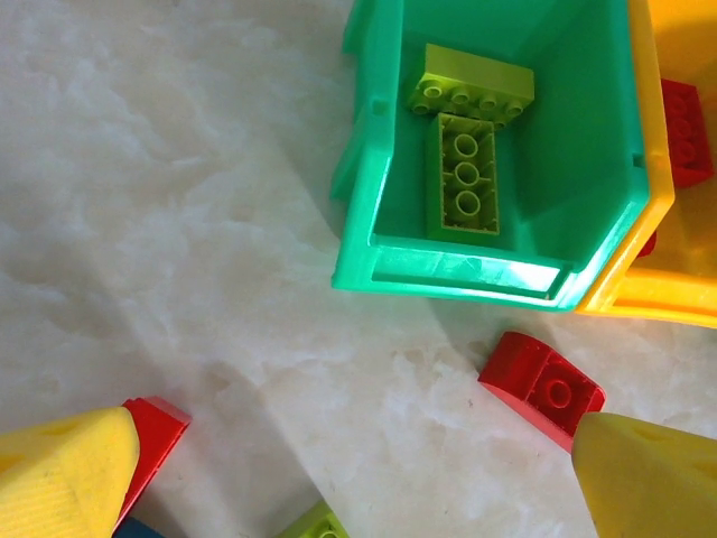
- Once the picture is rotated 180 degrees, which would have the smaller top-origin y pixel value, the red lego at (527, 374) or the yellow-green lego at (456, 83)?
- The red lego.
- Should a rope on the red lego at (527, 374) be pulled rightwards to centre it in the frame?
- No.
